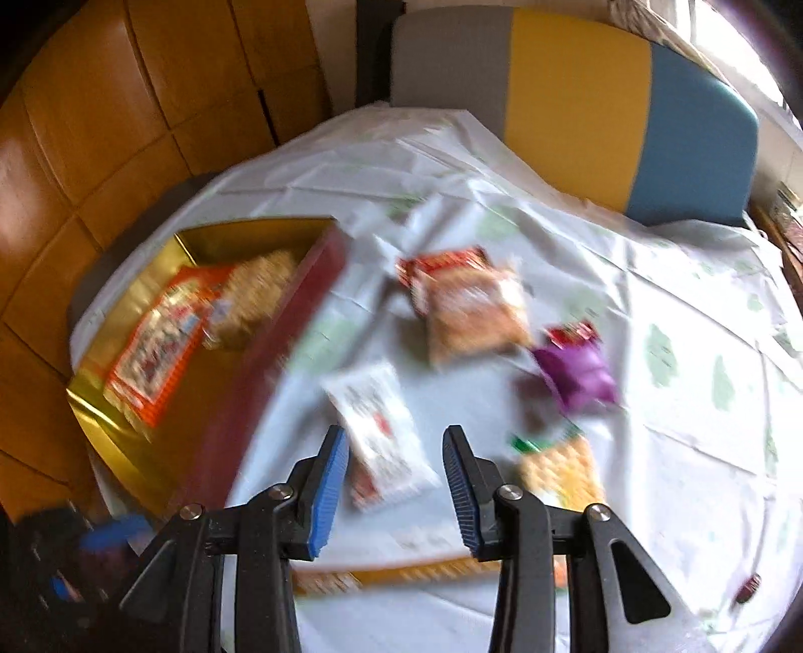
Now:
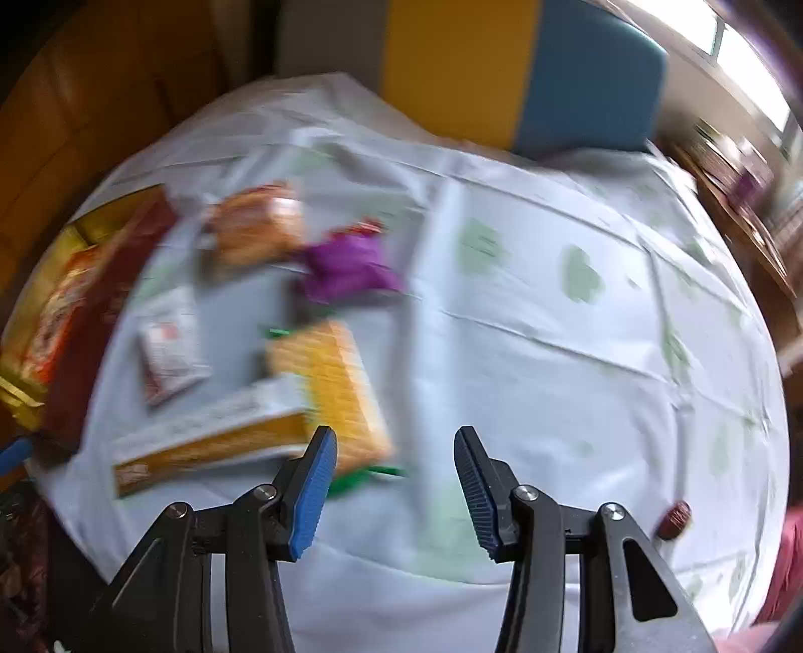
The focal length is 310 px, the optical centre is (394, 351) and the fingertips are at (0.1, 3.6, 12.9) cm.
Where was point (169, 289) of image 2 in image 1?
[363, 361]
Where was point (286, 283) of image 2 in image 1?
[513, 381]
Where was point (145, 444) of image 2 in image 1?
[361, 555]
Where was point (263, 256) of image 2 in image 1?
[488, 347]
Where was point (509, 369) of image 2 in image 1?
[680, 476]
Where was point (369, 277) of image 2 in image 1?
[604, 394]
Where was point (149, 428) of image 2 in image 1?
[361, 537]
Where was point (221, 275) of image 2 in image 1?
[437, 360]
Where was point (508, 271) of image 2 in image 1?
[680, 383]
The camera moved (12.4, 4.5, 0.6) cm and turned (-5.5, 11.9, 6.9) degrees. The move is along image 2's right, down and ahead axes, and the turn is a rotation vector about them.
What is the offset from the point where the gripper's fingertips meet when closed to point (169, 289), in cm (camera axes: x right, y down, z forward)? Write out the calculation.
Same point in image 1: (363, 361)
Lens distortion: too large to triangulate
Depth ≈ 22.4 cm
Right of the camera ≈ -20.5 cm
Down from the camera ≈ -5.7 cm
Offset = (right, down, depth) - fingertips = (-20.5, -5.7, 22.4) - (0.1, 3.6, 12.9) = (-20.6, -9.3, 9.5) cm
Between the fingers? no
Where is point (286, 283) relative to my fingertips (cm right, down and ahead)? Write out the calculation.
Same point in image 1: (513, 381)
Lens distortion: too large to triangulate
Depth ≈ 22.1 cm
Right of the camera ≈ -8.2 cm
Down from the camera ≈ -5.2 cm
Offset = (right, down, depth) - fingertips = (-8.2, -5.2, 22.1) - (0.1, 3.6, 12.9) = (-8.3, -8.8, 9.2) cm
Between the fingers? no
